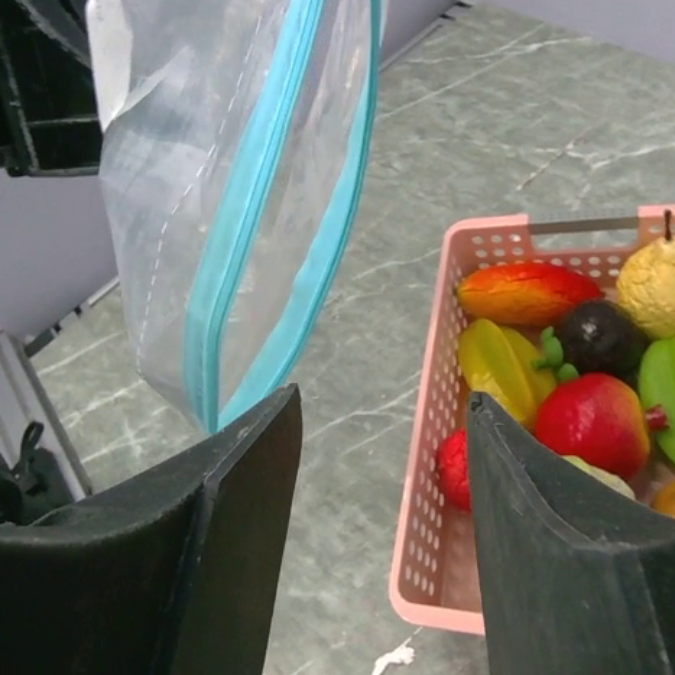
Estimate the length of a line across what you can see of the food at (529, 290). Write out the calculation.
Real size ≈ 4.9 cm
Endpoints: (526, 326), (532, 263)
Size in the image = √((532 - 526)² + (326 - 263)²) = 63 px
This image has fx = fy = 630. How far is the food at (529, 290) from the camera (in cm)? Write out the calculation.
Distance = focal length × real size / size in the image = 630 × 4.9 / 63 = 49.0 cm
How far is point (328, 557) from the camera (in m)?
0.468
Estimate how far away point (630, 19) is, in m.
0.658
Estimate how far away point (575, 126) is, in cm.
64.2
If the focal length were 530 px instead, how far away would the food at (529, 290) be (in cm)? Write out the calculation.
Distance = focal length × real size / size in the image = 530 × 4.9 / 63 = 41.2 cm
